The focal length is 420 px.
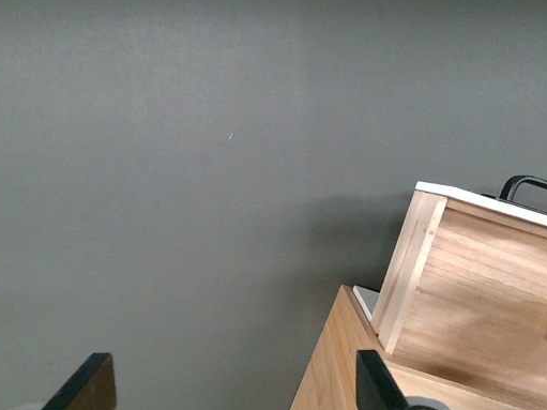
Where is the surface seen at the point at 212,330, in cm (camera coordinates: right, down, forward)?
(-8.9, 18.3, 59.6)

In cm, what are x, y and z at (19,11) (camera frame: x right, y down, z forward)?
(-31.8, -24.3, 51.9)

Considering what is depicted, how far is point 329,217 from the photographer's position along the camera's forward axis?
1.866ft

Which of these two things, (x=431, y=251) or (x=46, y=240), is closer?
(x=431, y=251)

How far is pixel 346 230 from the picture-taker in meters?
0.572

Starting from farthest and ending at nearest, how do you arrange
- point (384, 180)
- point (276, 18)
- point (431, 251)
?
point (384, 180) > point (276, 18) > point (431, 251)

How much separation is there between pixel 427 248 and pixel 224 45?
34.7cm

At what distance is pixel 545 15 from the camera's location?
52.7 cm

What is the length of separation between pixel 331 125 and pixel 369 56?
9.8 centimetres

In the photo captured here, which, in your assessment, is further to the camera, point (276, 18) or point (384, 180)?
point (384, 180)

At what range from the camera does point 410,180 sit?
56.1cm

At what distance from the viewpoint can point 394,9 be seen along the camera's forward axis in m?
0.524

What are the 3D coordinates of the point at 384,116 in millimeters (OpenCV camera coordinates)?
(144, -115, 546)

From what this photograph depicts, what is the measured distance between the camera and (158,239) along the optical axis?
571 mm

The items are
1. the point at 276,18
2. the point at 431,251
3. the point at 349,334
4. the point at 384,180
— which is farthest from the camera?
the point at 384,180

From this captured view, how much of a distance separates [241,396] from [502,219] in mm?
439

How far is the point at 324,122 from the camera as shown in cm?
54.7

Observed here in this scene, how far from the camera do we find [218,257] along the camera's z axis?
1.892 feet

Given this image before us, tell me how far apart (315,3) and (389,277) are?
0.343 meters

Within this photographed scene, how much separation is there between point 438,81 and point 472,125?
7.4cm

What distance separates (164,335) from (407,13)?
0.543 metres

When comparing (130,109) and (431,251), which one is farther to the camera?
(130,109)

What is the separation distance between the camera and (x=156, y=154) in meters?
0.551
